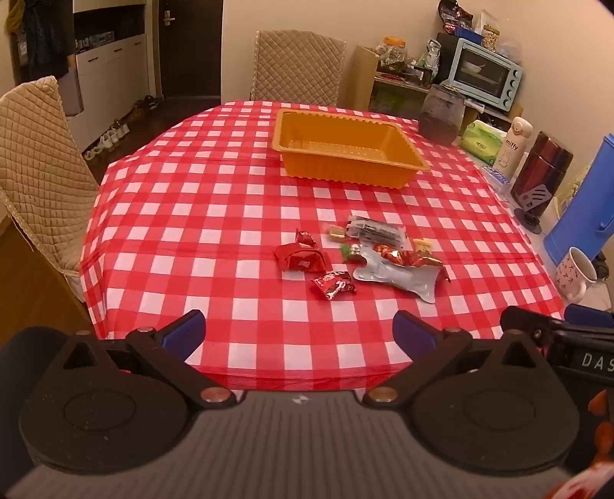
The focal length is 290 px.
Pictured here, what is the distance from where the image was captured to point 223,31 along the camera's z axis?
1.192 metres

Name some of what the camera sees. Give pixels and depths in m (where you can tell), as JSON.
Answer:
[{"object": "dark packet", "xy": [378, 230], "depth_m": 0.380}, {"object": "silver pouch", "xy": [399, 276], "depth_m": 0.333}, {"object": "orange tray", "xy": [349, 147]}]

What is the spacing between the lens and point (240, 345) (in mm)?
272

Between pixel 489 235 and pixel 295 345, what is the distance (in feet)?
1.358

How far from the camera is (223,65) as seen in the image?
1335 mm

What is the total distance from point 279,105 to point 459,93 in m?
0.515

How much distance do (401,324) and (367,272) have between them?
0.715 feet

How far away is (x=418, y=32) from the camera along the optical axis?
3.820 ft

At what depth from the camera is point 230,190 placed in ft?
1.475

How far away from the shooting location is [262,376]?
25.2 cm

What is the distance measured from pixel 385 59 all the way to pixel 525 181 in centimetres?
97.7

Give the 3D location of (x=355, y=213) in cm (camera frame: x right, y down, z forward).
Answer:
(8.7, -4.6, 44.1)

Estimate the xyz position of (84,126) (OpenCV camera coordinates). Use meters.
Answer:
(-1.728, -0.931, 1.678)

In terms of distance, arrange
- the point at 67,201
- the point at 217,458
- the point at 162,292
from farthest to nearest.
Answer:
the point at 67,201, the point at 162,292, the point at 217,458

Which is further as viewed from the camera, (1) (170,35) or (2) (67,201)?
(1) (170,35)

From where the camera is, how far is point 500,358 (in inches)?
2.49

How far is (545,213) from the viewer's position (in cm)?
55.1

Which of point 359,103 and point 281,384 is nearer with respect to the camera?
point 281,384
